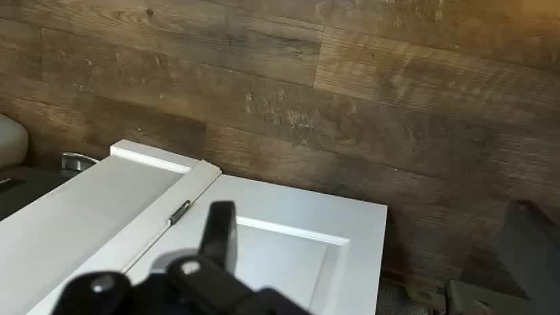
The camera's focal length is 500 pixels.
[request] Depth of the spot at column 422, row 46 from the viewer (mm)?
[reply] 1156 millimeters.
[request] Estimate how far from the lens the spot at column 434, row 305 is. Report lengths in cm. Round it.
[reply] 132 centimeters.
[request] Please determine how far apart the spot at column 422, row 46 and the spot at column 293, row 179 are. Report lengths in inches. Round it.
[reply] 19 inches.
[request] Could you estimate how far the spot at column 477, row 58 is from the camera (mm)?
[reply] 1139 millimeters.
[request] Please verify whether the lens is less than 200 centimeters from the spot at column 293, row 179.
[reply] Yes.
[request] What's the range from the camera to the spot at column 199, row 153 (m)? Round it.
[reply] 1.39 meters.
